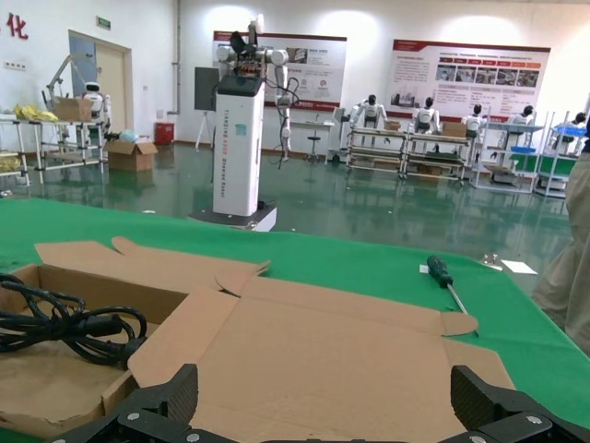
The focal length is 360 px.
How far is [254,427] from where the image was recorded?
0.873 ft

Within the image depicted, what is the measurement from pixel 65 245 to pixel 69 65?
616.6 cm

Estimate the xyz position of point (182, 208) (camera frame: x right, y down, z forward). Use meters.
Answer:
(-1.199, -0.163, 3.799)

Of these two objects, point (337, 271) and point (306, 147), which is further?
point (306, 147)

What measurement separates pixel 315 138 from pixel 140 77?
337.1 cm

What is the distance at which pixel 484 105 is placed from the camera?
614.2 centimetres

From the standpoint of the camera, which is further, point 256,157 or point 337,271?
point 256,157

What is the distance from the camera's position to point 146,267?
570 mm

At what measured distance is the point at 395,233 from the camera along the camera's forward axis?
353.5 cm

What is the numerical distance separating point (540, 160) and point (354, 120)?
2951 millimetres

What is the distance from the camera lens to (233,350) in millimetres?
340

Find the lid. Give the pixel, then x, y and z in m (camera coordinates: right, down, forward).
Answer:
(341, 361), at (0.042, 0.130, 0.341)

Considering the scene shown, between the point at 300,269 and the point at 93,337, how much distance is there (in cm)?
34.2

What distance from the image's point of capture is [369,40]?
6261 mm

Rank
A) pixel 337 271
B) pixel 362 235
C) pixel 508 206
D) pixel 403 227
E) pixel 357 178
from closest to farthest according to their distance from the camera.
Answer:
pixel 337 271 → pixel 362 235 → pixel 403 227 → pixel 508 206 → pixel 357 178

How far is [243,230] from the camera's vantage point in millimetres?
815

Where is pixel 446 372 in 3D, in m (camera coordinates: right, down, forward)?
(0.142, 0.141, 0.340)

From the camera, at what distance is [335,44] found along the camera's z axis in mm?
6345
